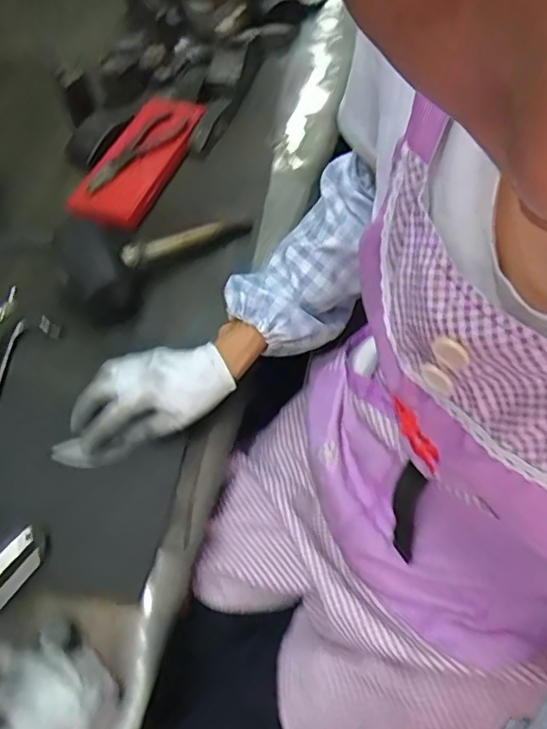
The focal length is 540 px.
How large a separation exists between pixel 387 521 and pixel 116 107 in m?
0.80

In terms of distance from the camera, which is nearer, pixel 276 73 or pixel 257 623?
pixel 257 623

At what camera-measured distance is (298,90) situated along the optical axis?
105.4 cm

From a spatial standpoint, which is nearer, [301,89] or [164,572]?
[164,572]

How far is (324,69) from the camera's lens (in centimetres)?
106.7

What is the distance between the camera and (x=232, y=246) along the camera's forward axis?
2.236 ft

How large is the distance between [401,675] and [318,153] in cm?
67.1

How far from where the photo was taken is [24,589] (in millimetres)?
434

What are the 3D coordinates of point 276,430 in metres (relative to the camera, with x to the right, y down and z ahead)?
(0.003, 0.071, 0.578)

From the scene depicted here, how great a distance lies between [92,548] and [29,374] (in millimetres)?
204

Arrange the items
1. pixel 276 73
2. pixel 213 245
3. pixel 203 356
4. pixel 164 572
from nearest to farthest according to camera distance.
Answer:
pixel 164 572 → pixel 203 356 → pixel 213 245 → pixel 276 73

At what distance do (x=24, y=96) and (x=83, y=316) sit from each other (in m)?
0.68

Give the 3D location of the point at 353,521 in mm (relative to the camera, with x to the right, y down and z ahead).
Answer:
(66, 129, 441)

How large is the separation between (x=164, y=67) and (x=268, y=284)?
2.003 ft

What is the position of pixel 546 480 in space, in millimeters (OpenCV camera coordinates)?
(133, 57, 261)

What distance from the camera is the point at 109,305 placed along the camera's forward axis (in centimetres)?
58.9

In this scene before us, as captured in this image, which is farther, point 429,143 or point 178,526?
point 178,526

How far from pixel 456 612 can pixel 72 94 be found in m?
0.83

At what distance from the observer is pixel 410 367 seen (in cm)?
30.8

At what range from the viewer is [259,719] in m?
0.52

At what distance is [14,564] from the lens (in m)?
0.43

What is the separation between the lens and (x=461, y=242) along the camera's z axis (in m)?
0.27

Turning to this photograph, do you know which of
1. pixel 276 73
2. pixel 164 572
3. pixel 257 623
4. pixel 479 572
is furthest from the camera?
pixel 276 73
